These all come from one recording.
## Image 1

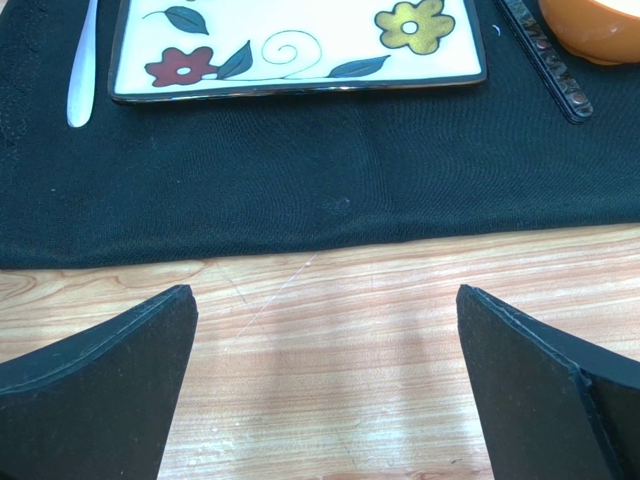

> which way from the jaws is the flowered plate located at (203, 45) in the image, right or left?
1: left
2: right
1
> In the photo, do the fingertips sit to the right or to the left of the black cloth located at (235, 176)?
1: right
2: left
1
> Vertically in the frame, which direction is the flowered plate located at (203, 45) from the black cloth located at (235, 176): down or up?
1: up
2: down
1
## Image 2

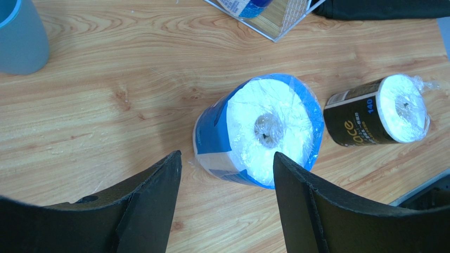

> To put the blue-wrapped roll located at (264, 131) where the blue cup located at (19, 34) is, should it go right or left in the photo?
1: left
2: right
1
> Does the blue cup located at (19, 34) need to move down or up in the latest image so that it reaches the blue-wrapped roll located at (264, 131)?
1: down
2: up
1
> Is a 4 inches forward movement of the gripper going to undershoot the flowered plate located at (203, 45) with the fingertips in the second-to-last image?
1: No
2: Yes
2
